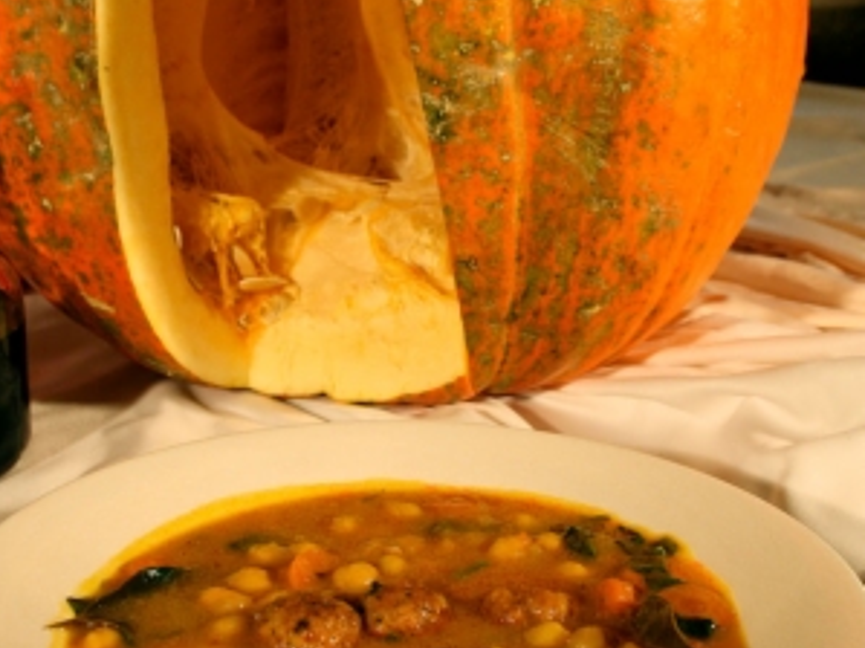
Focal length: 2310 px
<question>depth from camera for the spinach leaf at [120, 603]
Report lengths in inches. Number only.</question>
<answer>24.7</answer>
